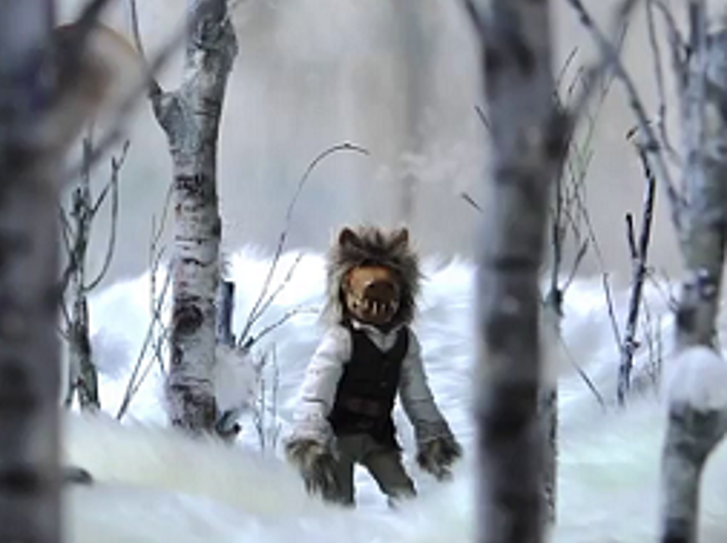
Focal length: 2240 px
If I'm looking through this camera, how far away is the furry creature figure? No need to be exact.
1.29 metres.

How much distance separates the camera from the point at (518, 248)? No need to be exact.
0.74 metres.

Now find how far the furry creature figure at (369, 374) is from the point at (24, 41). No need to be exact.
0.62 metres.

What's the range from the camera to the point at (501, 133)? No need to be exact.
0.74 metres.

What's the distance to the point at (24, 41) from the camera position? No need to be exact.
0.72 metres.

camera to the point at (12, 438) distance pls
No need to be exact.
0.72 metres.

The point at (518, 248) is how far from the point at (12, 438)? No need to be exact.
0.18 metres.

